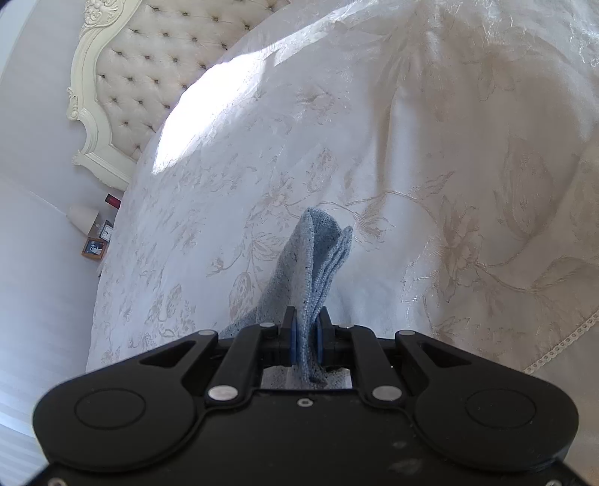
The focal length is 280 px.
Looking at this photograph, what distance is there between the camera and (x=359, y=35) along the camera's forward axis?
42.0 cm

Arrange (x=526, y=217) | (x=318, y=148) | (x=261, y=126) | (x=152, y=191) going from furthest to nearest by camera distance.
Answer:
(x=152, y=191), (x=261, y=126), (x=318, y=148), (x=526, y=217)

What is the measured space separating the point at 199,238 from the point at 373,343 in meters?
0.431

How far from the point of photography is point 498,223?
15.9 centimetres

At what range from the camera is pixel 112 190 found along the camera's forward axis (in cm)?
155.1

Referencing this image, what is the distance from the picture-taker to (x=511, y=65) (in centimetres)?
12.4

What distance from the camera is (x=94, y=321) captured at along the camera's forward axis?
0.825 m

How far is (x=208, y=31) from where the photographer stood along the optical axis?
1.012 m

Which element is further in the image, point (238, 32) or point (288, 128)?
point (238, 32)

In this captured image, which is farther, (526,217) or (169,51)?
(169,51)

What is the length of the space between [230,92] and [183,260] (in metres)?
0.726

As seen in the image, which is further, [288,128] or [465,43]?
[288,128]

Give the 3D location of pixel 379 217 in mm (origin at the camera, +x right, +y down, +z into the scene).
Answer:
(63, -23, 239)

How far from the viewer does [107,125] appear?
4.011 ft

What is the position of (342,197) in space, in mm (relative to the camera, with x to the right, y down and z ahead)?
(35, -47, 278)

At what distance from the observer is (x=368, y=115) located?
0.300m

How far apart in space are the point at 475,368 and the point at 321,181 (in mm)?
274

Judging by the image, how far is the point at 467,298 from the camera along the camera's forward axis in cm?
16.7

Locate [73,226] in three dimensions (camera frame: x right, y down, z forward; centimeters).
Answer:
(-178.9, -13.0, 156.4)

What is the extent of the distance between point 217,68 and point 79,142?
1142mm

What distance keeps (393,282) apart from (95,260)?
85.25 inches

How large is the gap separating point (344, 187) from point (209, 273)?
0.759ft

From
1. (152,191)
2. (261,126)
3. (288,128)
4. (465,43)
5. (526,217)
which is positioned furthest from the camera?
(152,191)
